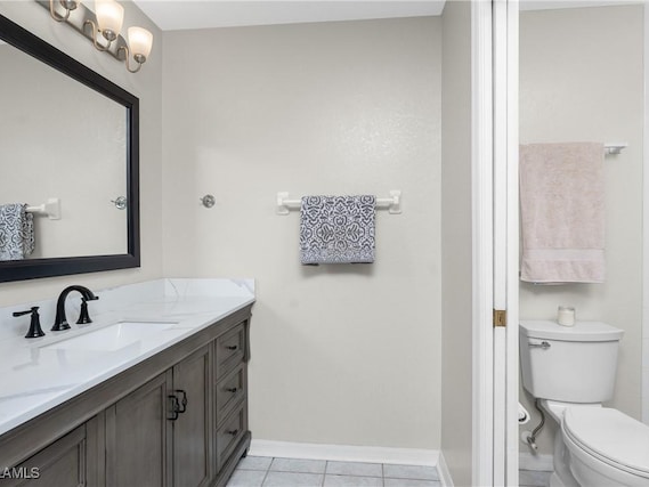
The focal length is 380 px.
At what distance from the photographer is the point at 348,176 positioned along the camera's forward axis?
83.6 inches

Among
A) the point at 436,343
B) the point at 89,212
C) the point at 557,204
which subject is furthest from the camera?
the point at 436,343

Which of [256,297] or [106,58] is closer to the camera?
[106,58]

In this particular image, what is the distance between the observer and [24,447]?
77 cm

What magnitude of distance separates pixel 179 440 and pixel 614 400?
1377 millimetres

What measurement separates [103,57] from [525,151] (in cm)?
185

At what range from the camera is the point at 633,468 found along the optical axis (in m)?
0.89

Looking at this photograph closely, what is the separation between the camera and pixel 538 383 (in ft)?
4.51

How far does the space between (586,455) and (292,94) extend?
2036 mm

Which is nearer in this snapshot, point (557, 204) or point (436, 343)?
point (557, 204)

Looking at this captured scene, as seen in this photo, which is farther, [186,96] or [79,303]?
[186,96]

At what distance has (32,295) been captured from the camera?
1.38 meters

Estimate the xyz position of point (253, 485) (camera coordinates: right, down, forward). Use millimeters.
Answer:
(-348, 1194, 1897)

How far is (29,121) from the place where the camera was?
4.55 feet

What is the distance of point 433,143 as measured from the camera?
207 centimetres

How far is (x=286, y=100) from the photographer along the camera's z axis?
7.08 feet

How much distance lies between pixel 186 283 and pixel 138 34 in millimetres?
1283

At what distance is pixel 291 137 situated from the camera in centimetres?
215

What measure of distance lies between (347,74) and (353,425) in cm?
195

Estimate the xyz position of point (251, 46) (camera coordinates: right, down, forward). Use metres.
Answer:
(-0.41, -1.12, 2.18)

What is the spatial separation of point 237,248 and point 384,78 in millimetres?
1247

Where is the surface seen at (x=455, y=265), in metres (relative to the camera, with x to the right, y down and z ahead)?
(0.61, 0.10, 1.77)

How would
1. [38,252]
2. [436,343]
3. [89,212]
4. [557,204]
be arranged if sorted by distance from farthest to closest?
[436,343]
[89,212]
[38,252]
[557,204]
